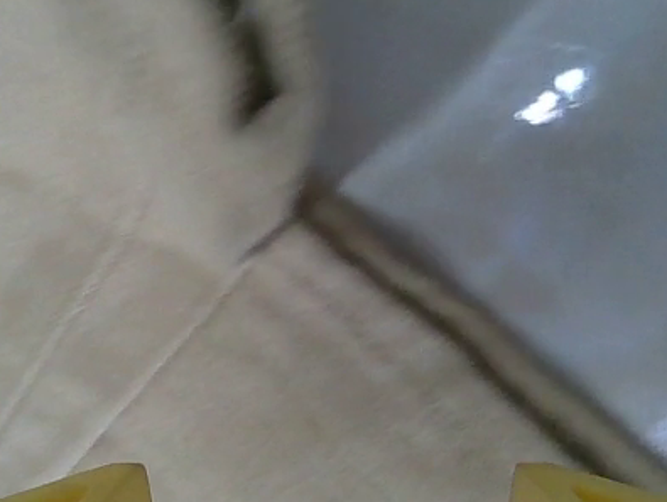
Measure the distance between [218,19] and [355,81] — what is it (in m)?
0.03

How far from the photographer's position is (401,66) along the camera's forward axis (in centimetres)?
11.6

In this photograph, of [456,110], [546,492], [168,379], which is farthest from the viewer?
[168,379]

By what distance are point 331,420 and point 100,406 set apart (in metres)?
0.07

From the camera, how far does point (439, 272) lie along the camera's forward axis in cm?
12.5

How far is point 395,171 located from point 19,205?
100 mm

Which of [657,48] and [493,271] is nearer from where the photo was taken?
[657,48]

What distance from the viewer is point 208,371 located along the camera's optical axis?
15.6cm

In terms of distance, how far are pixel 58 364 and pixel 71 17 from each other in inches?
3.56

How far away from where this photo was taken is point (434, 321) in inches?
5.07

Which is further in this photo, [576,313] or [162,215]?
[162,215]

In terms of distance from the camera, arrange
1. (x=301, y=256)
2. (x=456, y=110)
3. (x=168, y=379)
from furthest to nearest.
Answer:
1. (x=168, y=379)
2. (x=301, y=256)
3. (x=456, y=110)

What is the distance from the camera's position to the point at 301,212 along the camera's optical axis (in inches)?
5.23

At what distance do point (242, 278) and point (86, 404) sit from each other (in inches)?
2.68

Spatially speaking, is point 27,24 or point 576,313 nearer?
point 576,313

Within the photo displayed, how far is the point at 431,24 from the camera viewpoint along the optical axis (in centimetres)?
11.1

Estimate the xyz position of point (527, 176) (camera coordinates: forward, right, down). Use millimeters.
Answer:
(113, 33, -13)

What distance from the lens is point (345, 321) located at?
0.14 meters

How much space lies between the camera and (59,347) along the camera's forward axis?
0.576ft

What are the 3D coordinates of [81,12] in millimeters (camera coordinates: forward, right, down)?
(139, -53, -50)

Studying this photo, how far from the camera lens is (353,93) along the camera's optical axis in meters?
0.12

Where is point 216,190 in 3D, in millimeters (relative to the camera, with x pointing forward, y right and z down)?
(139, -24, -13)

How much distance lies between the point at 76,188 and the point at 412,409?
9.2 cm
